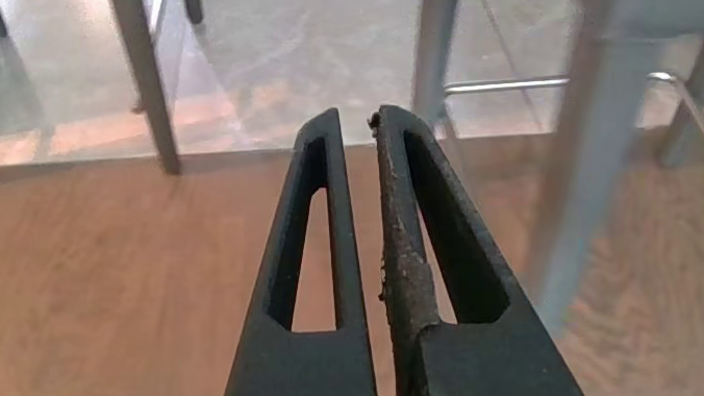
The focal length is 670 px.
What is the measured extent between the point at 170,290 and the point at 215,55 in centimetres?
49.8

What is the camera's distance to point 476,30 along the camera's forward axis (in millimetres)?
1240

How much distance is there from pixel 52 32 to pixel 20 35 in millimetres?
62

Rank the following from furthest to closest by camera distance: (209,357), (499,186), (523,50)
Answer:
(523,50) → (499,186) → (209,357)

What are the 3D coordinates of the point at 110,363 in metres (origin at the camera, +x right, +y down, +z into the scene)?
(-0.285, 0.194, 0.786)

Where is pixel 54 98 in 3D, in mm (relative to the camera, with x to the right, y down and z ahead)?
(-509, -169, 1106)

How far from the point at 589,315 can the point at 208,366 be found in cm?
46.1

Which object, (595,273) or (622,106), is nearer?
(622,106)

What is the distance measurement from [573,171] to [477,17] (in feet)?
3.023

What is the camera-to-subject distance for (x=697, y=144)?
3.401 feet

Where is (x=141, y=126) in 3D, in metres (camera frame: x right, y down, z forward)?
(-0.342, -0.114, 1.059)

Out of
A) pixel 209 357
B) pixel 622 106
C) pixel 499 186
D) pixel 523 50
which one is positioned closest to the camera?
pixel 622 106

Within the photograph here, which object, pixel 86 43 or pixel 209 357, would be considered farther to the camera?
pixel 86 43

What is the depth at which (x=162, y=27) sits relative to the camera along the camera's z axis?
1.254 metres

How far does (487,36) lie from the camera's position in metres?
1.224

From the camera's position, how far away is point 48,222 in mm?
926

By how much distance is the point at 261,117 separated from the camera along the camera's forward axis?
3.533ft

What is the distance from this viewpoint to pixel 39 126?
1.056m

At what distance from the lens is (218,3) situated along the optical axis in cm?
130.4

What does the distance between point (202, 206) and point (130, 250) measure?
4.57 inches

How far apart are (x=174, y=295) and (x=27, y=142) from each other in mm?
402

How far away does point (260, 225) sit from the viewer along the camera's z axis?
0.932m

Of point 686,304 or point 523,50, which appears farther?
point 523,50
